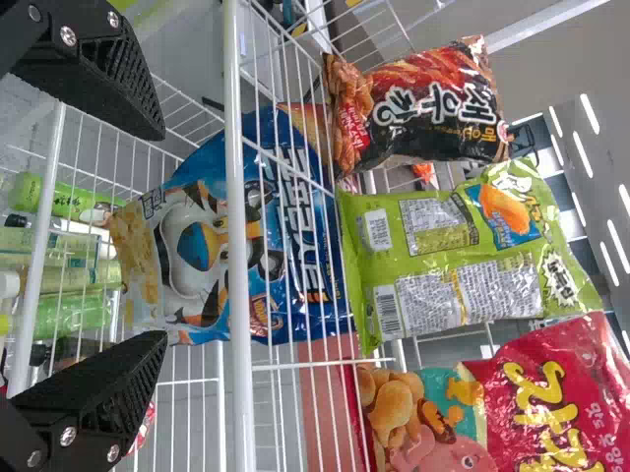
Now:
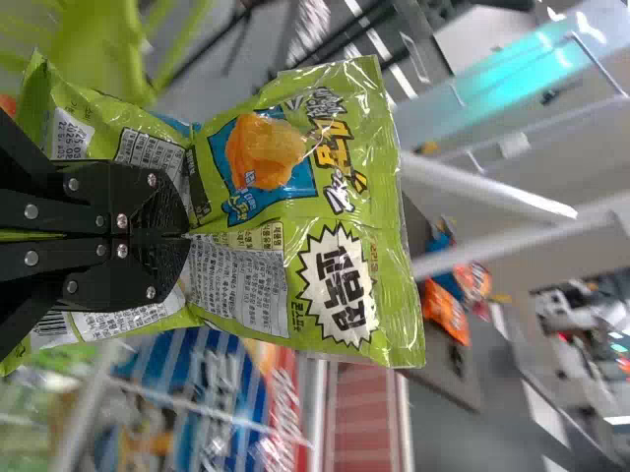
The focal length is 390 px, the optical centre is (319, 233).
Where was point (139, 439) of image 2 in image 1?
[224, 232]
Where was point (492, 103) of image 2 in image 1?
out of view
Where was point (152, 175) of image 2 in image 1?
moved
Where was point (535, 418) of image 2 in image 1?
hidden
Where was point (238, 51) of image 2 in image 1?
out of view
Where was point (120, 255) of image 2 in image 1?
moved
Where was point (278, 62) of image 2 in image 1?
out of view
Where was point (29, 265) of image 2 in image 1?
on the gripper
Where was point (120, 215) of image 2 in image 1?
moved
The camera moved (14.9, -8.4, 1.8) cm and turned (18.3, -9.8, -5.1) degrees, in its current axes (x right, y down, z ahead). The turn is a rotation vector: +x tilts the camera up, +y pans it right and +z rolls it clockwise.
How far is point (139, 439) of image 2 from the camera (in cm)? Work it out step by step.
In image 1: (224, 232)
Lens distortion: small
Without the rotation = (224, 232) rotated by (-18.3, 9.8, 5.1) degrees = (285, 353)
Shift in x = 285 - 139 = 146 px
Pixels from centre = 285 - 319 = -34 px
Depth = (focal length × move right - pixels from centre × move ahead) / shift = (390 × 14.9 - (-34) × 1.8) / 146 = (5811 - (-61.2)) / 146 = 5872.2 / 146 = 40.2 cm
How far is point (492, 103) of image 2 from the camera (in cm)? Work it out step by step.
In image 1: out of view, so can't triangulate
Estimated depth ≈ 196.6 cm
